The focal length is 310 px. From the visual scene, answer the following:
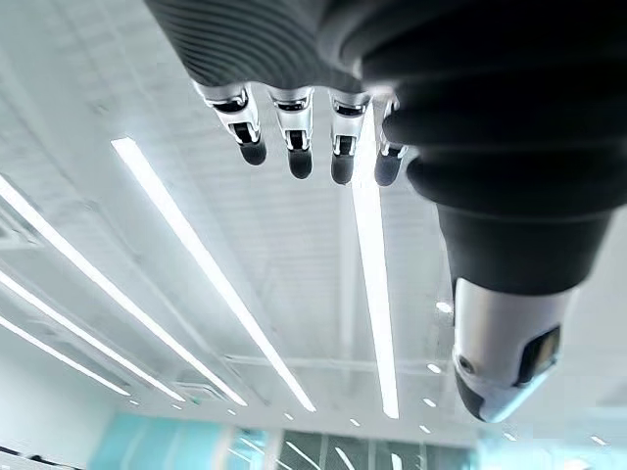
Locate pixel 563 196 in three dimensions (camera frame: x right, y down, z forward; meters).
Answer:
(0.040, -0.009, 0.051)

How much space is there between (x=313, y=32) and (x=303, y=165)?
0.150m

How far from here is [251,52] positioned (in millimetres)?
82

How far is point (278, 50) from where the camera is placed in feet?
0.258

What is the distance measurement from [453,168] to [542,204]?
0.017 metres

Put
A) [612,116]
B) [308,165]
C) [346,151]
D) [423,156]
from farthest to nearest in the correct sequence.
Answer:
[308,165] > [346,151] > [423,156] > [612,116]

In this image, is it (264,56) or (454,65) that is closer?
(454,65)

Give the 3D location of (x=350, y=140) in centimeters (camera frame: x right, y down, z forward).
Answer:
(1.5, -5.7, 15.6)

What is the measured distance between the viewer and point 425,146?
0.212 ft

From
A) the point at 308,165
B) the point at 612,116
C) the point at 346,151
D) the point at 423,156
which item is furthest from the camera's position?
the point at 308,165

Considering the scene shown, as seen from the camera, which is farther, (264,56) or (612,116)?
(264,56)

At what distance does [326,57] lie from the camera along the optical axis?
2.77 inches

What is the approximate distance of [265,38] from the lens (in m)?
0.076

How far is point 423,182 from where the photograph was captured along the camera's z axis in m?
0.069

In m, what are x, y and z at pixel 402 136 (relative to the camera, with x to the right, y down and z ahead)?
(0.018, -0.026, 0.069)

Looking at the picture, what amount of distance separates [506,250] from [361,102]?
0.076 meters

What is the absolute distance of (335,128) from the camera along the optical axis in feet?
0.481

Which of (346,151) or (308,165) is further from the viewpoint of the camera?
(308,165)

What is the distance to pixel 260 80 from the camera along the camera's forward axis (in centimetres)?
9.3

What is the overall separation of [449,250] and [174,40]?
9.6 centimetres

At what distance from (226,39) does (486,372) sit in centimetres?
10.8

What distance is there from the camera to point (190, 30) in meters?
0.082
